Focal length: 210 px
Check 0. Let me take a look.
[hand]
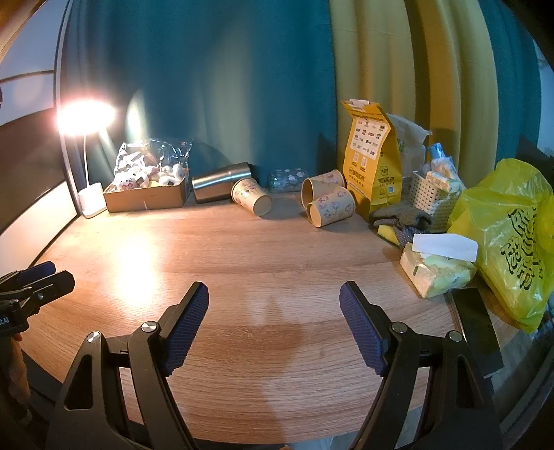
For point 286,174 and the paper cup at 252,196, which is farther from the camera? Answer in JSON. {"result": "point 286,174"}
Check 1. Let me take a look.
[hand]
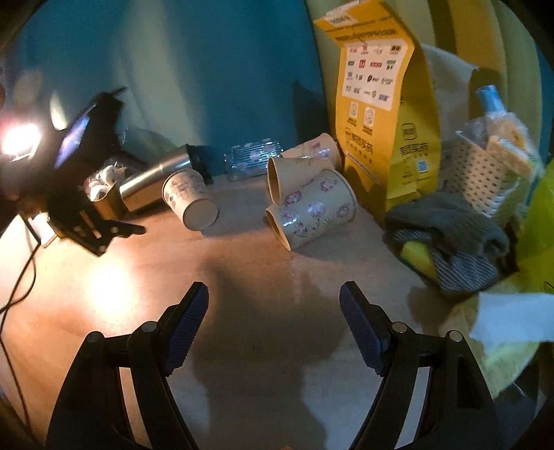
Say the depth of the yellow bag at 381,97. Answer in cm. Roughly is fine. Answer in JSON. {"result_cm": 17}
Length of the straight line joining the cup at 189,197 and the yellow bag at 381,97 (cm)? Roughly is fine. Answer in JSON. {"result_cm": 26}
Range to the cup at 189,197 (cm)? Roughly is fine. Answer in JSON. {"result_cm": 26}
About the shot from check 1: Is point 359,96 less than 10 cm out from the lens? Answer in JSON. {"result": false}
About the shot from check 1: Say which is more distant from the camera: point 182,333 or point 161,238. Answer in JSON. {"result": "point 161,238"}
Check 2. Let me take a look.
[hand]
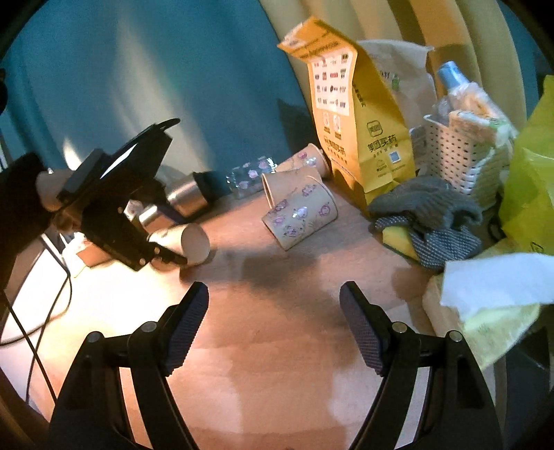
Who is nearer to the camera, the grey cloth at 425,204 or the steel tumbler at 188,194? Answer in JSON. {"result": "grey cloth"}
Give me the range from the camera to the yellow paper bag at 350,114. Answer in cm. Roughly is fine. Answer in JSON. {"result_cm": 20}
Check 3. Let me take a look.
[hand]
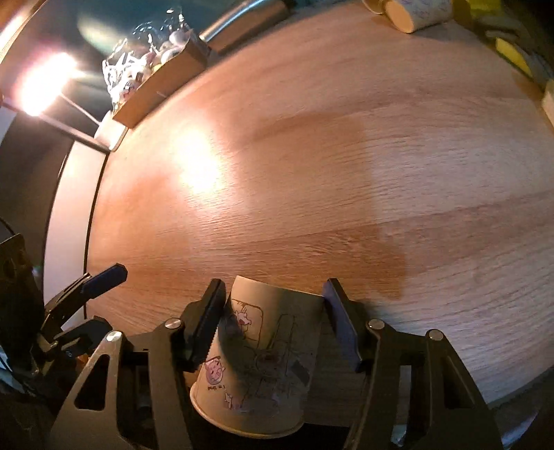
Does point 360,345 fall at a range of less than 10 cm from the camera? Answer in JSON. {"result": true}
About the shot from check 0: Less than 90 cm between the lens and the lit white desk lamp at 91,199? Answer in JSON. {"result": true}
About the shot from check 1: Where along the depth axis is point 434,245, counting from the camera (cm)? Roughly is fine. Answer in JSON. {"result_cm": 16}
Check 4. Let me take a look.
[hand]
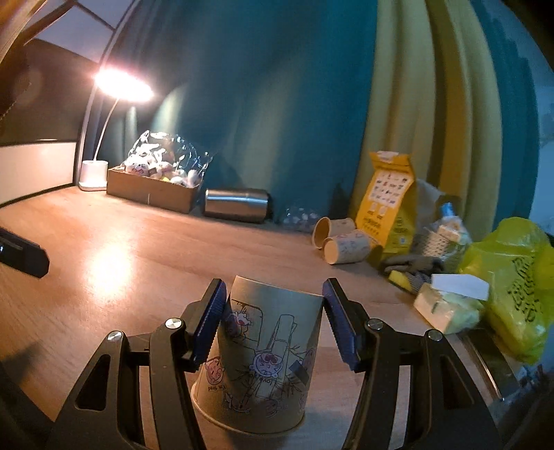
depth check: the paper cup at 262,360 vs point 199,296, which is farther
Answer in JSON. {"result": "point 199,296"}
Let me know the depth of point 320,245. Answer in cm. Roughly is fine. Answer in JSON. {"result_cm": 48}
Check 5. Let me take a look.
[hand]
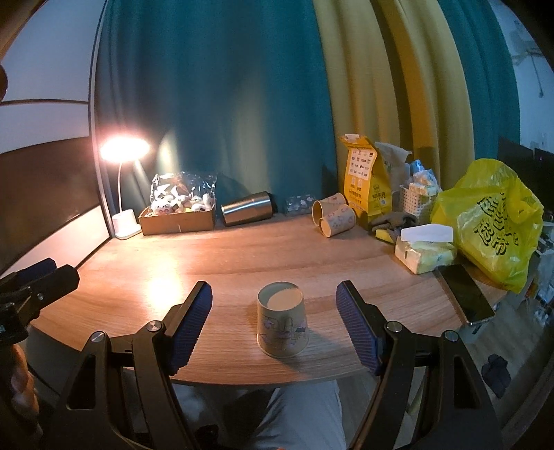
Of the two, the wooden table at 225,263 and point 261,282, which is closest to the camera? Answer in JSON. {"result": "point 261,282"}
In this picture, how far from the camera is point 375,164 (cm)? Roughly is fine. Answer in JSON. {"result_cm": 49}
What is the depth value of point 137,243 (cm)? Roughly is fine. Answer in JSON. {"result_cm": 56}
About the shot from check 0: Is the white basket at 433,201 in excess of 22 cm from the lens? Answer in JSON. {"result": true}
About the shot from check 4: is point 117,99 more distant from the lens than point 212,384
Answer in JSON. {"result": true}
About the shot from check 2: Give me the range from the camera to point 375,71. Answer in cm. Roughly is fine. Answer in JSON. {"result_cm": 16}
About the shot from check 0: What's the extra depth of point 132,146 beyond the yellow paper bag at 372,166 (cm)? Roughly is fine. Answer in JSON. {"result_cm": 9}
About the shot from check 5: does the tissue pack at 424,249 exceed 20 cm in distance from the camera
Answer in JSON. {"result": true}
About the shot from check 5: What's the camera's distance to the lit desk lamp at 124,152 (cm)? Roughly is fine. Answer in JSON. {"result_cm": 54}
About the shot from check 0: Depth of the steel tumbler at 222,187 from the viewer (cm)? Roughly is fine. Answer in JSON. {"result_cm": 52}
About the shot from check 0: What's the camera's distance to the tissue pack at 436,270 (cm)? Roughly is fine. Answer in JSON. {"result_cm": 24}
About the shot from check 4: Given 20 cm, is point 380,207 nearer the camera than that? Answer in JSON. {"result": false}
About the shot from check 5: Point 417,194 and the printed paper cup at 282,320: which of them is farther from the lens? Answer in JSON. {"result": "point 417,194"}
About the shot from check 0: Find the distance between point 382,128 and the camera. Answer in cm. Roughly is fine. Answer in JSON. {"result_cm": 36}
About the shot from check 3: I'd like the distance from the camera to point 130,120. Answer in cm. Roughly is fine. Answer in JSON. {"result_cm": 37}
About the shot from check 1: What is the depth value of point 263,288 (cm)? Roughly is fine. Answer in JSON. {"result_cm": 21}
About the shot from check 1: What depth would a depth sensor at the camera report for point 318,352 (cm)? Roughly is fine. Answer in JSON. {"result_cm": 15}
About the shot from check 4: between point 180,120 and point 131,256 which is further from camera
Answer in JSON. {"result": "point 180,120"}
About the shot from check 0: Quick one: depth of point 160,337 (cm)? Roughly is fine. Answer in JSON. {"result_cm": 7}
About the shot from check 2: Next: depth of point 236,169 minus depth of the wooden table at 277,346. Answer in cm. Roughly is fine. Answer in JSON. {"result_cm": 23}
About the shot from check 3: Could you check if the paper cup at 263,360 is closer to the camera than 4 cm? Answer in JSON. {"result": false}
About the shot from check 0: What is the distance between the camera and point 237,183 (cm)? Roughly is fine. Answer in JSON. {"result_cm": 49}
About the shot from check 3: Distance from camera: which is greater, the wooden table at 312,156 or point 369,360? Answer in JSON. {"result": "wooden table at 312,156"}
